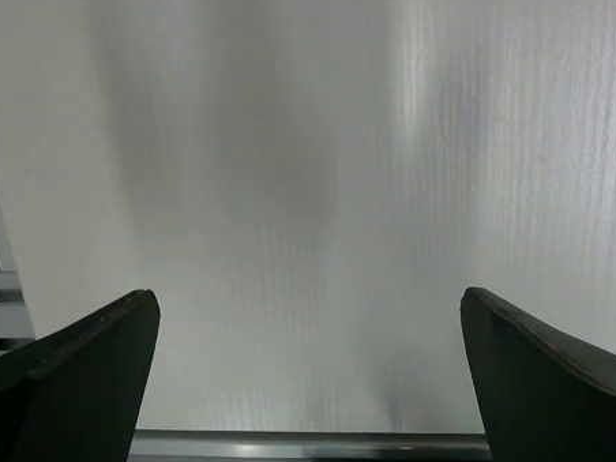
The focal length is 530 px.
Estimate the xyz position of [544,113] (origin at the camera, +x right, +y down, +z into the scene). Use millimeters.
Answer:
(89, -44, 200)

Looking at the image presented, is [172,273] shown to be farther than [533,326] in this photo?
Yes

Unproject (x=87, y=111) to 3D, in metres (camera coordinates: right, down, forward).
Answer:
(-0.090, -0.049, 0.216)

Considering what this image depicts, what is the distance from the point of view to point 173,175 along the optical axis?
222 millimetres

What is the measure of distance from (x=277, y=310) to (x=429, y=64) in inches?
4.80

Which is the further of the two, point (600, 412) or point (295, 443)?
point (295, 443)

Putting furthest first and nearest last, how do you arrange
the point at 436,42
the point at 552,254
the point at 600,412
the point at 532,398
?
the point at 552,254, the point at 436,42, the point at 532,398, the point at 600,412

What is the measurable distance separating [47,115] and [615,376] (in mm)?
218

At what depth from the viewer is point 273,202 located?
0.223 meters

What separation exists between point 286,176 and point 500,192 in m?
0.086

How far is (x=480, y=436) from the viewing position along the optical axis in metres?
0.257

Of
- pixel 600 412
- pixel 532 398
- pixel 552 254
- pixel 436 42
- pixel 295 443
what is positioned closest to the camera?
pixel 600 412

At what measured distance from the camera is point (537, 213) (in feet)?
0.703

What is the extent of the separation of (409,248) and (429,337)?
44 millimetres

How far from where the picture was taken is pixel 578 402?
0.083 metres

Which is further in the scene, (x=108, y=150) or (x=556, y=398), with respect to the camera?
(x=108, y=150)

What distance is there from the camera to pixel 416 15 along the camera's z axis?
0.192m

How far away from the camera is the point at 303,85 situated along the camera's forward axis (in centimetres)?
20.5

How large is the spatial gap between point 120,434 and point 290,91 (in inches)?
5.38

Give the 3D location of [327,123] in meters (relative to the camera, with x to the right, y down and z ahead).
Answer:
(0.008, -0.042, 0.209)

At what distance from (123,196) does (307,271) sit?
0.281 ft

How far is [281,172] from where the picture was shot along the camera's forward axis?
21.8 centimetres

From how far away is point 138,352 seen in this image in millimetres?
133
